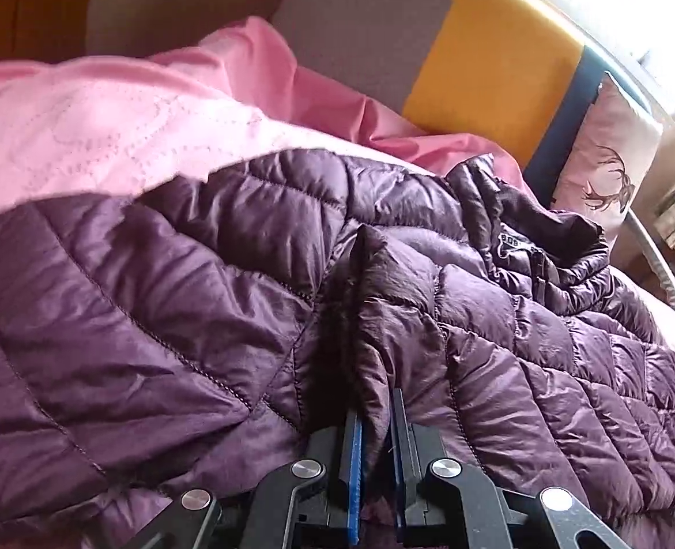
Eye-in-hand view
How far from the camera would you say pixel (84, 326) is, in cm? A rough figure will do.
Approximately 11 cm.
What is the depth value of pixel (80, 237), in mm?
About 134 mm.
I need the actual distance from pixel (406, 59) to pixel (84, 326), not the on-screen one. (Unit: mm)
It comes to 852 mm.
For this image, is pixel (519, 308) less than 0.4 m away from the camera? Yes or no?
Yes.
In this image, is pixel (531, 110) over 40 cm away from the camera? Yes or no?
Yes.
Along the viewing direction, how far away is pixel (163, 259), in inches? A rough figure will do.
It's roughly 5 in from the lens.
